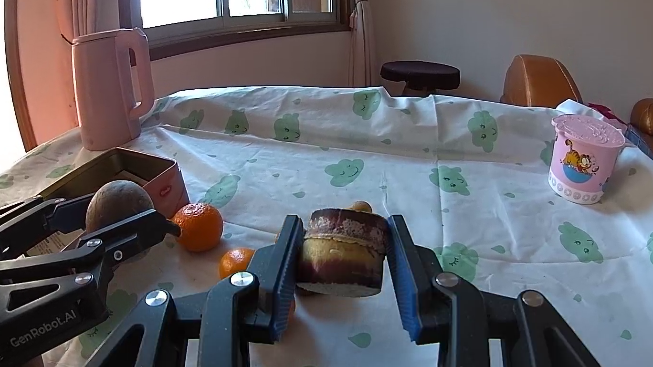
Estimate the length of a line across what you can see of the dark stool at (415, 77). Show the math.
Real size ≈ 56.0 cm
Edges: (381, 77), (459, 79)
Size in pixels = √((459 − 381)² + (79 − 77)²) = 78 px
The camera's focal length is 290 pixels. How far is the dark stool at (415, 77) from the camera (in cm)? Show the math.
Depth = focal length × real size / size in pixels = 290 × 56.0 / 78 = 208.2 cm
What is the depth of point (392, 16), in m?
2.370
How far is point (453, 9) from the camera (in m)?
2.100
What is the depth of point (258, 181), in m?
0.330
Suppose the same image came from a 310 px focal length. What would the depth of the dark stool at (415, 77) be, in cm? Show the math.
Depth = focal length × real size / size in pixels = 310 × 56.0 / 78 = 222.6 cm
